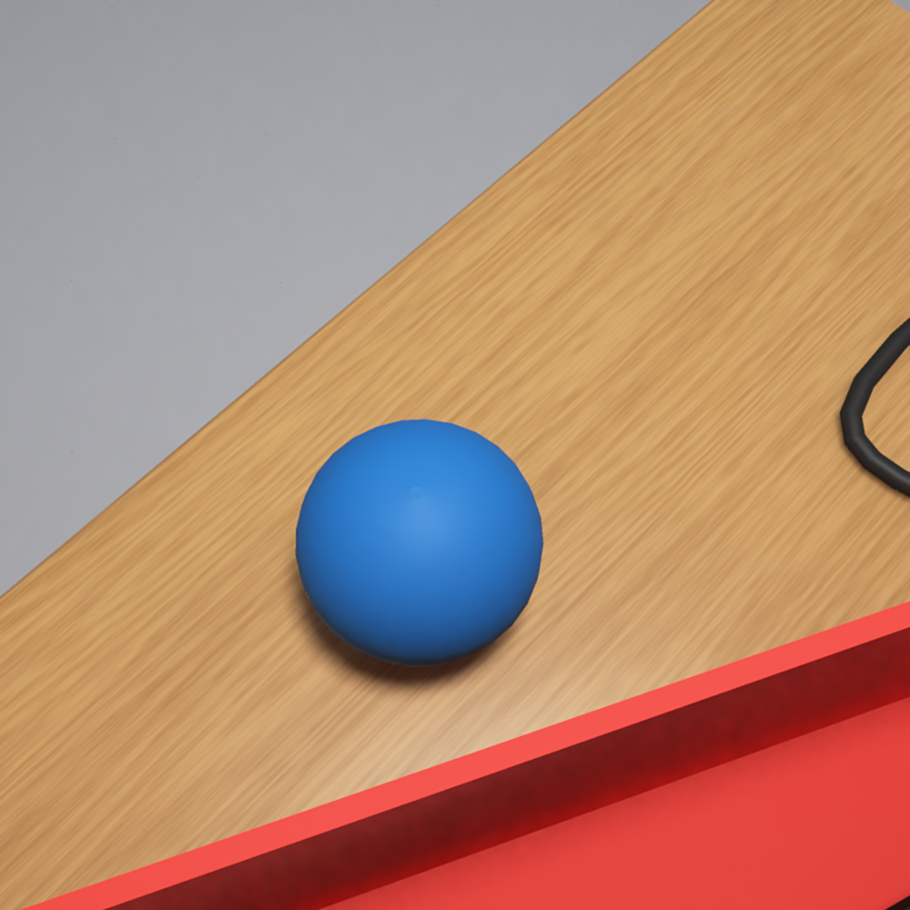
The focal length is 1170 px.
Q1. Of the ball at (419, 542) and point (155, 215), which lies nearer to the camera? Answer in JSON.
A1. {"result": "ball at (419, 542)"}

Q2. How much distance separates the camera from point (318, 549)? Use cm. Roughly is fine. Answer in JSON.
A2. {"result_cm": 29}

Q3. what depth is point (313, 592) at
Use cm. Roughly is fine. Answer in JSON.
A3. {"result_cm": 30}

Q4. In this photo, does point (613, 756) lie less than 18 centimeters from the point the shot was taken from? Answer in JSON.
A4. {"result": false}

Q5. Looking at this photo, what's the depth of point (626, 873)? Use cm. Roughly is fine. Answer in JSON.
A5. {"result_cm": 31}

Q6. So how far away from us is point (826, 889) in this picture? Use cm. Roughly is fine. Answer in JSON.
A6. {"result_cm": 31}

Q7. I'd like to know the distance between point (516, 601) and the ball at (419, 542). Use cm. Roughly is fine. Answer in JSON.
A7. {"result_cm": 3}

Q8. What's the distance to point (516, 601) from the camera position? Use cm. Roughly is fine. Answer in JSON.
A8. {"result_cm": 30}

